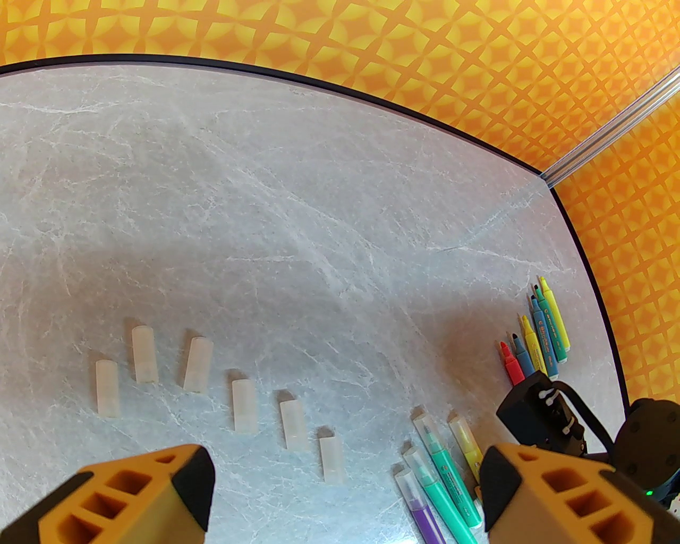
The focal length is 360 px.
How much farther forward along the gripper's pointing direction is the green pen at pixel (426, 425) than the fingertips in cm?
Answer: 12.9 cm
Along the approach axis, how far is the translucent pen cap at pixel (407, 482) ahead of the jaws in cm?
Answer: 8.7 cm
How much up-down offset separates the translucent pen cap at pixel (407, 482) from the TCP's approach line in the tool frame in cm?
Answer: 17.1 cm down
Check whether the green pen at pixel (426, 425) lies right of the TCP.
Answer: yes
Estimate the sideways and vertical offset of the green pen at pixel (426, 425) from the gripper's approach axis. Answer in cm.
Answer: 8.4 cm right, then 14.9 cm down
